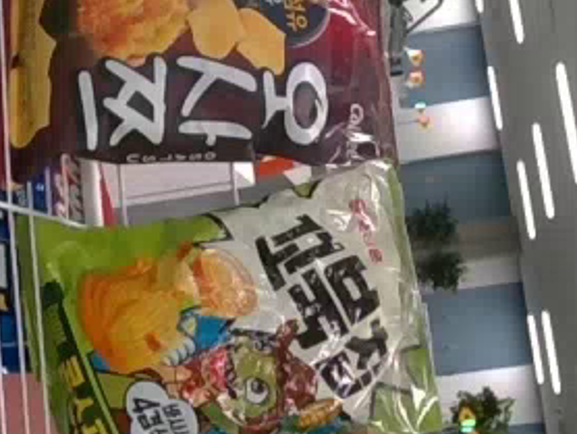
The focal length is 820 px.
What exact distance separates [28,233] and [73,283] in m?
0.04

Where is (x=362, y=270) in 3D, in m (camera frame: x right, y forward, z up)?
(0.043, 0.477, -0.031)

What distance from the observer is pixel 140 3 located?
1.515 feet

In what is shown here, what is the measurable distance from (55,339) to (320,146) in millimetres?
192

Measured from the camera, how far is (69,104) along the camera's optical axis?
1.478 feet

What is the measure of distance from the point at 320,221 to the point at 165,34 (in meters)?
0.14

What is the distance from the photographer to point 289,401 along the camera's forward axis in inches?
17.78

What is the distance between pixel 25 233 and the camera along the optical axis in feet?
1.54

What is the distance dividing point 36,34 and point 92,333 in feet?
0.55

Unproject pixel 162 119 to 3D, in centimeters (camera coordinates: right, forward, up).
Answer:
(-7.0, 46.4, 5.5)

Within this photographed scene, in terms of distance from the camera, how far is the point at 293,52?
1.606 ft

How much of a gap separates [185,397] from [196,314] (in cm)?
4.5

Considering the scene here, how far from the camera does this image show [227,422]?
44.5cm

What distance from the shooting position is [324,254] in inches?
18.77

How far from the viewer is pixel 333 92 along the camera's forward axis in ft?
1.66

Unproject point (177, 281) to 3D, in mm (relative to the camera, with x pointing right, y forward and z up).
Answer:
(-61, 455, -35)

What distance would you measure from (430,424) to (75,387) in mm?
202

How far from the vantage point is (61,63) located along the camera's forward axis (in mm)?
453
